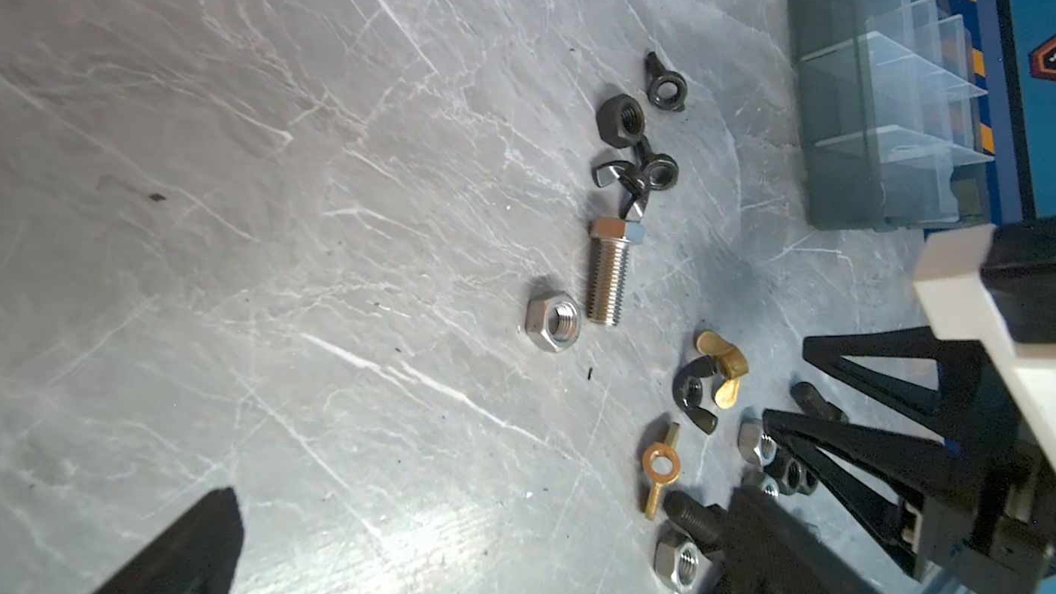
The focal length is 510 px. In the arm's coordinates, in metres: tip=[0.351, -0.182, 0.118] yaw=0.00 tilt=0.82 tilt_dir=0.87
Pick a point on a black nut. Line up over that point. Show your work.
Black nut: at (620, 113)
Going straight down, the gripper lands at: (309, 415)
Error right in the image ≈ 0.151 m
Error up in the image ≈ 0.128 m
Image right, in the arm's axes = (cos(yaw), sin(yaw)) = (cos(0.00), sin(0.00)) = (1.000, 0.000)
Image up, in the arm's axes = (-sin(yaw), cos(yaw)) = (0.000, 1.000)
Move = error right × image right + error up × image up = 0.151 × (1.000, 0.000) + 0.128 × (0.000, 1.000) = (0.151, 0.128) m
Goal = tip + move = (0.351, -0.182) + (0.151, 0.128) = (0.502, -0.054) m
Distance to move = √(0.151² + 0.128²) = 0.198 m
Lined up to begin with (within 0.02 m)? 0.198 ≥ 0.02, so no
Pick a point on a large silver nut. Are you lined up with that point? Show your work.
Large silver nut: at (556, 314)
Going straight down, the gripper lands at: (309, 415)
Error right in the image ≈ 0.110 m
Error up in the image ≈ 0.031 m
Image right, in the arm's axes = (cos(yaw), sin(yaw)) = (cos(0.00), sin(0.00)) = (1.000, 0.000)
Image up, in the arm's axes = (-sin(yaw), cos(yaw)) = (0.000, 1.000)
Move = error right × image right + error up × image up = 0.110 × (1.000, 0.000) + 0.031 × (0.000, 1.000) = (0.110, 0.031) m
Goal = tip + move = (0.351, -0.182) + (0.110, 0.031) = (0.461, -0.151) m
Distance to move = √(0.110² + 0.031²) = 0.114 m
Lined up (within 0.02 m)? 0.114 ≥ 0.02, so no
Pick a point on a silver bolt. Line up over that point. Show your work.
Silver bolt: at (616, 232)
Going straight down, the gripper lands at: (309, 415)
Error right in the image ≈ 0.137 m
Error up in the image ≈ 0.067 m
Image right, in the arm's axes = (cos(yaw), sin(yaw)) = (cos(0.00), sin(0.00)) = (1.000, 0.000)
Image up, in the arm's axes = (-sin(yaw), cos(yaw)) = (0.000, 1.000)
Move = error right × image right + error up × image up = 0.137 × (1.000, 0.000) + 0.067 × (0.000, 1.000) = (0.137, 0.067) m
Goal = tip + move = (0.351, -0.182) + (0.137, 0.067) = (0.488, -0.115) m
Distance to move = √(0.137² + 0.067²) = 0.153 m
Lined up to begin with (within 0.02 m)? 0.153 ≥ 0.02, so no
